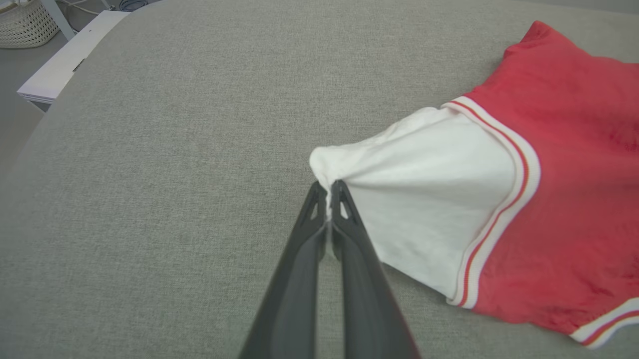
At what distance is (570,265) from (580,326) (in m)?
0.04

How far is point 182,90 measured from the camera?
229mm

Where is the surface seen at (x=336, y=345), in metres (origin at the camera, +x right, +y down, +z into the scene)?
(0.011, 0.105, 0.143)

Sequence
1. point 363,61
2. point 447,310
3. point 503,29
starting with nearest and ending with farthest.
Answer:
point 447,310, point 363,61, point 503,29

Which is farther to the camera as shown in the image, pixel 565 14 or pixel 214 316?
pixel 565 14

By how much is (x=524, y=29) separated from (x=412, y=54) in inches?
6.16

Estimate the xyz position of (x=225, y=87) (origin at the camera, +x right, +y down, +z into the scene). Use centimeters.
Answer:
(-8.7, -8.0, 22.8)

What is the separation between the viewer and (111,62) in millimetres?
267

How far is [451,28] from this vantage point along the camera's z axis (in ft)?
0.88

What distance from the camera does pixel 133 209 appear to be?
178 mm

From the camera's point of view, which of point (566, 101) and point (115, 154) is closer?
point (566, 101)

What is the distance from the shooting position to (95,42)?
57.9 cm

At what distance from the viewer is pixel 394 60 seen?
0.786ft

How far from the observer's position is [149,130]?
0.21 m

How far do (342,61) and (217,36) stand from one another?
146mm

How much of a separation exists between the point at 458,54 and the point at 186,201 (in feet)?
0.94

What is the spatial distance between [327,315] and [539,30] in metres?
0.31

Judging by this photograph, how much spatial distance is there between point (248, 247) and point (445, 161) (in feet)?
0.43

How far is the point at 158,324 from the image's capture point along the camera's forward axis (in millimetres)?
149

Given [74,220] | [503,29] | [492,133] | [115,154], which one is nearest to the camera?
[492,133]

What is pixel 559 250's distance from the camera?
0.15 m

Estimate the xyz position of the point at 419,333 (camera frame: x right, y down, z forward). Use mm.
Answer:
(62, 100, 146)
